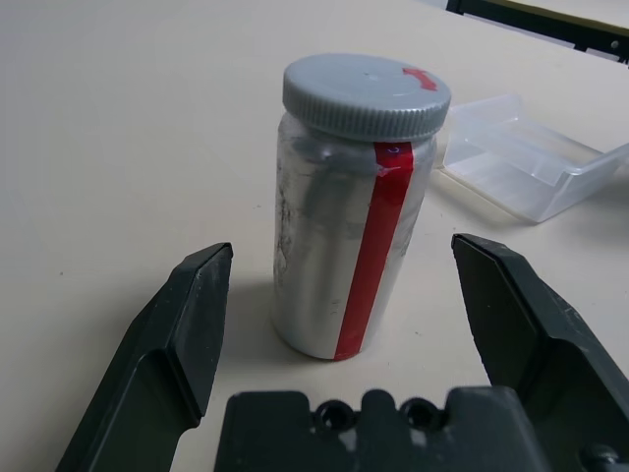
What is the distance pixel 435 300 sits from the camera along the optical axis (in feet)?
0.669

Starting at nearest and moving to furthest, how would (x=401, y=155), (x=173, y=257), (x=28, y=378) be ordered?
(x=401, y=155) → (x=28, y=378) → (x=173, y=257)

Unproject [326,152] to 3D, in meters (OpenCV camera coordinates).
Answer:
(0.003, -0.023, 0.105)

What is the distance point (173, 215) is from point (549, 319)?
0.657ft

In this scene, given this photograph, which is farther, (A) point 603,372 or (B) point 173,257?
(B) point 173,257

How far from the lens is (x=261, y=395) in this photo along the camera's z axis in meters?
0.065

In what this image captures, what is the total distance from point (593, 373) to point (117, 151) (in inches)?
11.36

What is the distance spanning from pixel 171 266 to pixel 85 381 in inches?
2.58

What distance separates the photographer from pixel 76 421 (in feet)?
0.450

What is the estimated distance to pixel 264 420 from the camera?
2.42 inches

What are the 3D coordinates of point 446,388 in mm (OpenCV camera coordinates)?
(57, 65, 166)

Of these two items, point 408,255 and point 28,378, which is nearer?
point 28,378

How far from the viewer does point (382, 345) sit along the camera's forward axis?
7.06 inches

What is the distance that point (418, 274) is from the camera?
217mm

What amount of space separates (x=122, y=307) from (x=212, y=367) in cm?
9.7

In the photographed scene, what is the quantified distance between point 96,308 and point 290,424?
0.148 metres

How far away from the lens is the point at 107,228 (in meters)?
0.213

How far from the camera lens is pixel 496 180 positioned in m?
0.281

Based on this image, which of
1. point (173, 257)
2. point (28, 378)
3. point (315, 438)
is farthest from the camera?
point (173, 257)

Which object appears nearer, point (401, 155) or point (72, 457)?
point (72, 457)

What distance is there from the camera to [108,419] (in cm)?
6.6

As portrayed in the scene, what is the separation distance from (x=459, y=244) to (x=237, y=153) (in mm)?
206

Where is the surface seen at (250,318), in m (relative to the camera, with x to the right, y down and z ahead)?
(-0.030, 0.037, 0.180)
